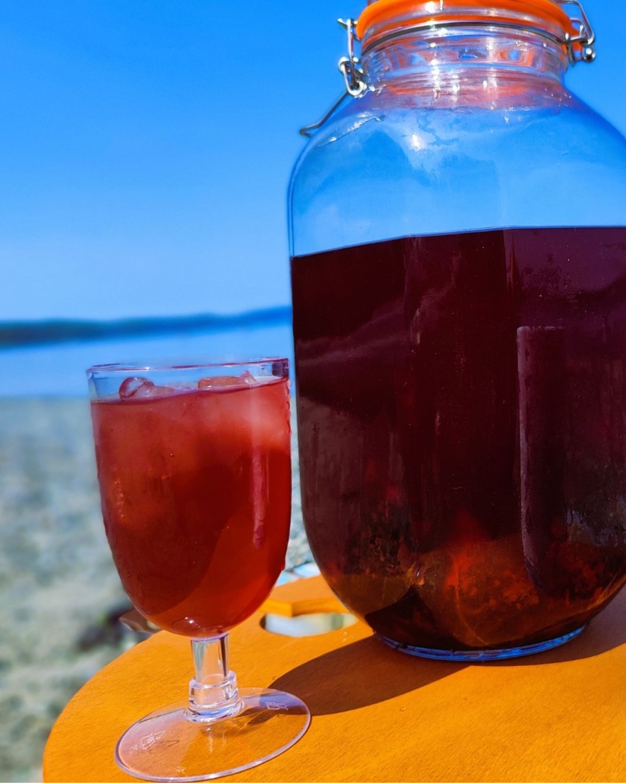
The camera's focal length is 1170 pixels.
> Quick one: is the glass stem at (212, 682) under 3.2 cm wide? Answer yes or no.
yes
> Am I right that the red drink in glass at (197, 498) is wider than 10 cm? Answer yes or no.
no
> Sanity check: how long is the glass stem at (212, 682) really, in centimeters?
3.4 cm
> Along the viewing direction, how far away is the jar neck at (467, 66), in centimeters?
50.6 cm
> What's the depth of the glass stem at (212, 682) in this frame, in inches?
18.9 in
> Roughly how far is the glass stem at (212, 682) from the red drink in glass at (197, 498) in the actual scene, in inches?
3.2 in
